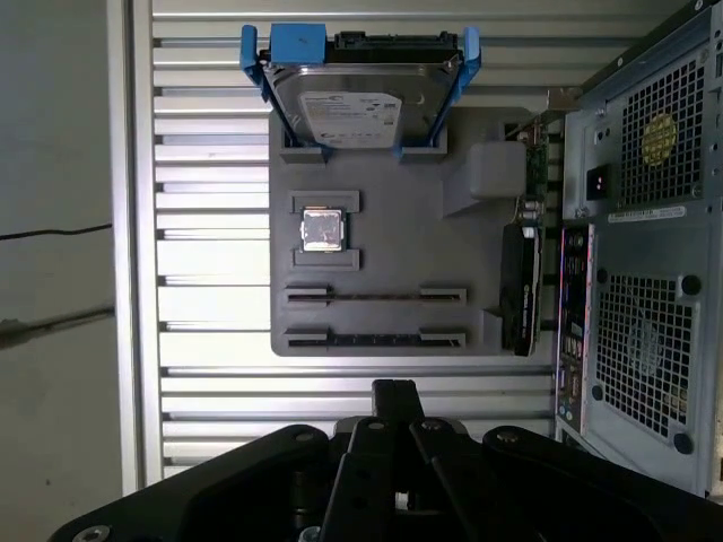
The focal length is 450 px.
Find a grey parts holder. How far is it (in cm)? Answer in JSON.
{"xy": [412, 287], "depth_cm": 36.7}
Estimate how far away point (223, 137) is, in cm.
36.9
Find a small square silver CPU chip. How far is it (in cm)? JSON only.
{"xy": [322, 225], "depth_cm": 35.4}
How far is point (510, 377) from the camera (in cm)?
38.1
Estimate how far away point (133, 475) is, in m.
0.380
